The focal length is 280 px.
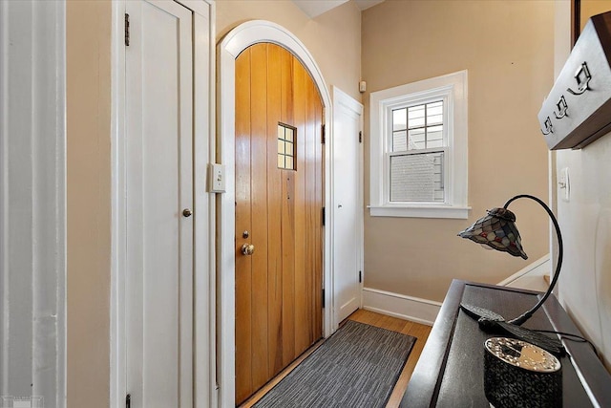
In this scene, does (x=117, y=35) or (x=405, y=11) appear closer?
(x=117, y=35)

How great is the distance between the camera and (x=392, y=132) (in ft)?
9.21

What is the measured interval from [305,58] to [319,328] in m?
2.07

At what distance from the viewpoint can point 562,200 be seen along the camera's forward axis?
3.88 ft

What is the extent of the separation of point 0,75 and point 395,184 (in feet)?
9.08

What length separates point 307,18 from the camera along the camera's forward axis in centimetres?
207

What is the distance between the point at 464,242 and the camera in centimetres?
235

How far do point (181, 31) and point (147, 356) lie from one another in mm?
1377

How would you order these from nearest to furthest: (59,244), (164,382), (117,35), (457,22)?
(59,244), (117,35), (164,382), (457,22)

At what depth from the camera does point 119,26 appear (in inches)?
39.2

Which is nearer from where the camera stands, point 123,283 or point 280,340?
point 123,283

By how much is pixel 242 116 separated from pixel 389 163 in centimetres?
175

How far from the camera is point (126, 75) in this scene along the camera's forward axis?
1027mm

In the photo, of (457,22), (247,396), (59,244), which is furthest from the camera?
(457,22)

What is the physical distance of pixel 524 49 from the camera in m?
2.10

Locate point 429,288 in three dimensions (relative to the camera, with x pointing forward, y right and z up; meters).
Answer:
(2.52, 1.13, -0.77)

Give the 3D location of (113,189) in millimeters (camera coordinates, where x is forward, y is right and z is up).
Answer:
(970, -676, 50)

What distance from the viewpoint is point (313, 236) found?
2.15 meters

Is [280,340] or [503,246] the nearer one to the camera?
[503,246]

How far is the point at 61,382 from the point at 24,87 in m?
0.34

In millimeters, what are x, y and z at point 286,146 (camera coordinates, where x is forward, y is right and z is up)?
(1889, -127, 392)

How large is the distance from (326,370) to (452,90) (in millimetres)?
2448

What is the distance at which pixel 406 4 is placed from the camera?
8.57ft
